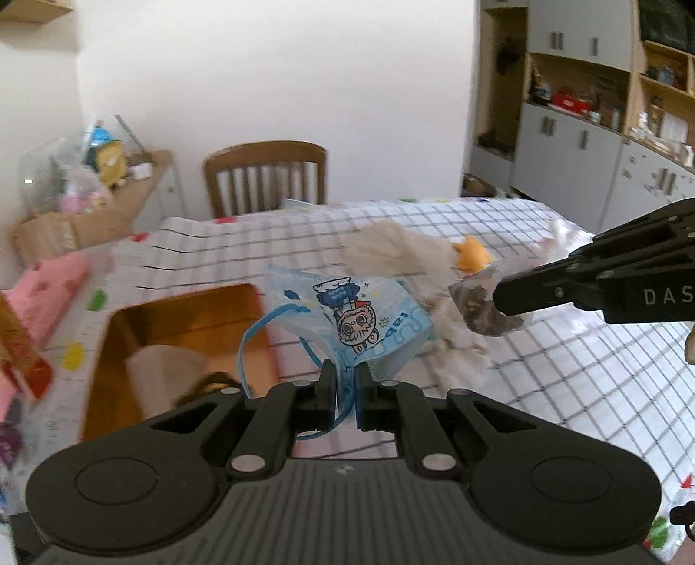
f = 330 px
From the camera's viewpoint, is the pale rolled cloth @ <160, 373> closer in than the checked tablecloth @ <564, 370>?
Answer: yes
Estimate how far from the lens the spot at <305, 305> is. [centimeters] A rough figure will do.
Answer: 18 centimeters
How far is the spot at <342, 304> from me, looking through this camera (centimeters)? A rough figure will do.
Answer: 19 centimeters
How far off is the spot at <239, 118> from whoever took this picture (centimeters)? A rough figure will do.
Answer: 106 centimeters
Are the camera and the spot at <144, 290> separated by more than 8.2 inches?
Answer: yes
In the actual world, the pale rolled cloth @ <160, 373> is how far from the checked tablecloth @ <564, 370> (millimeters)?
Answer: 449 millimeters
